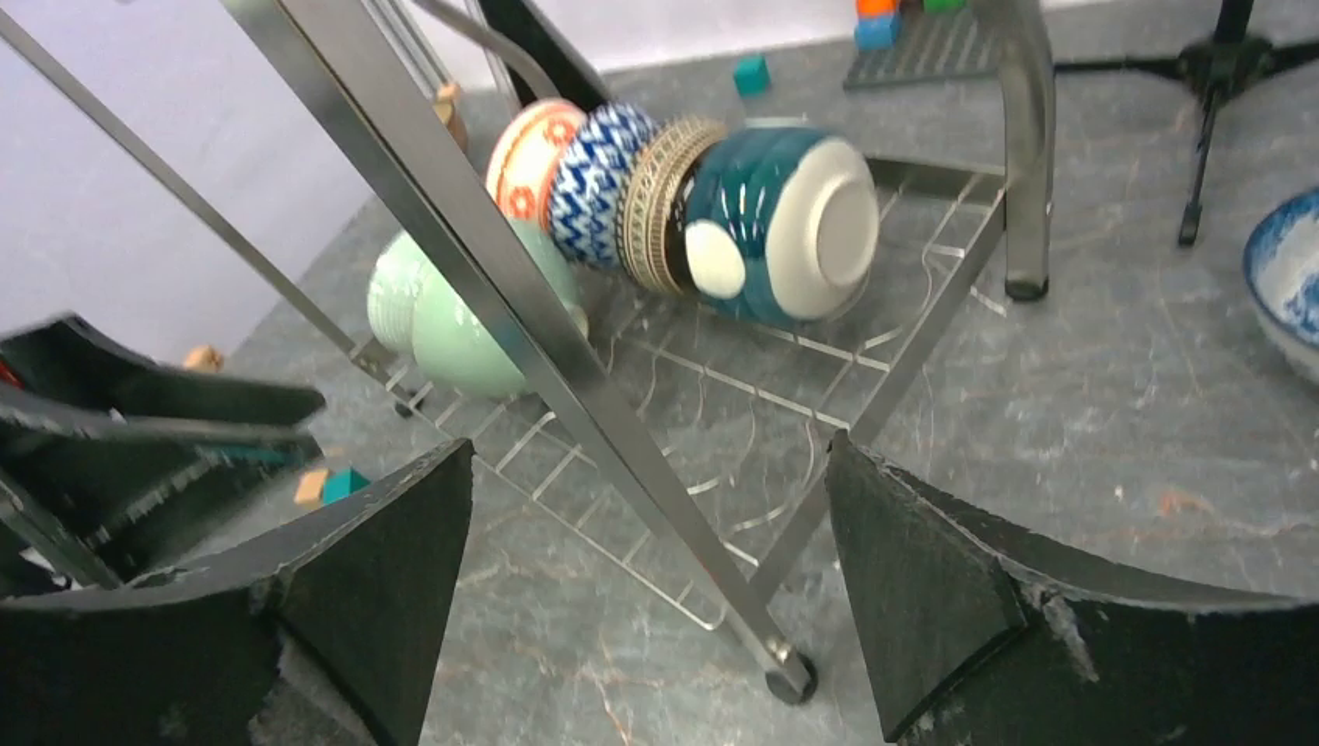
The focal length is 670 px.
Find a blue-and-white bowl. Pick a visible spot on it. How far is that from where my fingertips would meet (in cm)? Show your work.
Where the fingertips would meet: at (649, 451), depth ≈ 15.0 cm
Blue-and-white bowl: at (593, 171), depth ≈ 41.8 cm
Ahead = object depth - fingertip depth = 41.8 - 15.0 = 26.8 cm
Right of the fingertips ≈ -3.8 cm
Down from the fingertips ≈ -14.4 cm
Straight-line distance = sqrt(ahead^2 + right^2 + down^2) = sqrt(26.8^2 + (-3.8)^2 + (-14.4)^2) = 30.7 cm
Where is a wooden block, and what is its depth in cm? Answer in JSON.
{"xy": [308, 493], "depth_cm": 50.3}
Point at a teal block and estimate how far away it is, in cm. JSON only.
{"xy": [753, 69], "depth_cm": 63.2}
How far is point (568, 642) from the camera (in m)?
0.372
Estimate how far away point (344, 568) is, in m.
0.087
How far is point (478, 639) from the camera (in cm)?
39.6
